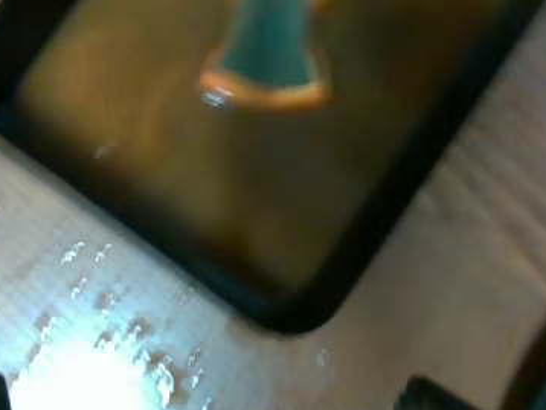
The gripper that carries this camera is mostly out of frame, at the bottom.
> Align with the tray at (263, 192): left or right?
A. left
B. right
B. right
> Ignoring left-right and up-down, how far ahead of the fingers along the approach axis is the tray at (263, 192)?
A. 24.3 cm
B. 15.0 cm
B. 15.0 cm
